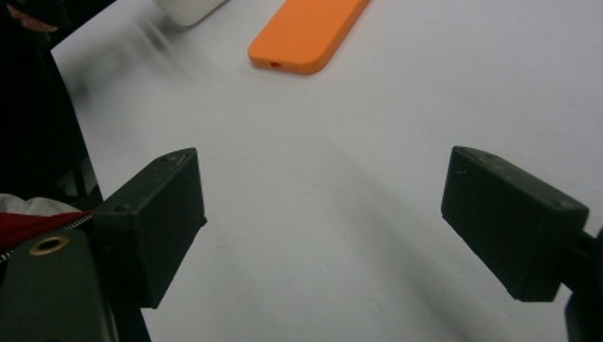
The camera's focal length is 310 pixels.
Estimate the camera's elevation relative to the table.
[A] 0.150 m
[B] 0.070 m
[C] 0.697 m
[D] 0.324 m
[A]
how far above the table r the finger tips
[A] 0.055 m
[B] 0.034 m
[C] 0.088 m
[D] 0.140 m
[A]
